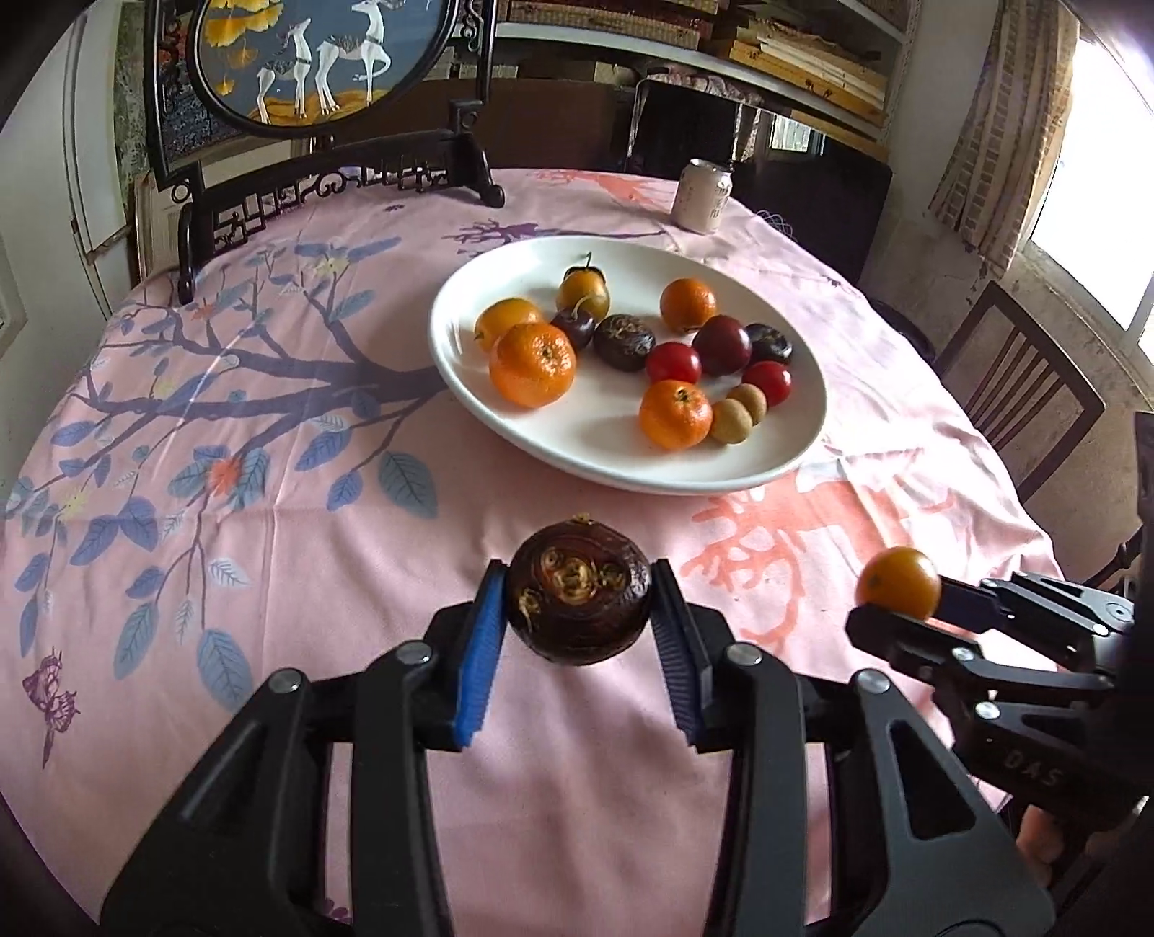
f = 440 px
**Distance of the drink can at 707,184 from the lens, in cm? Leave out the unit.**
44.1

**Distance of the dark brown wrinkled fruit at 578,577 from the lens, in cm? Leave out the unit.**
10.9

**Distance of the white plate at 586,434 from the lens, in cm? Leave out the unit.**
23.1

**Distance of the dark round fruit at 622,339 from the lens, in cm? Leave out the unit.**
25.8

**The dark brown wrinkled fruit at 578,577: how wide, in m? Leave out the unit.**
0.036

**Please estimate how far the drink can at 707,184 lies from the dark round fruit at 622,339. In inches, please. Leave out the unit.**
13.4

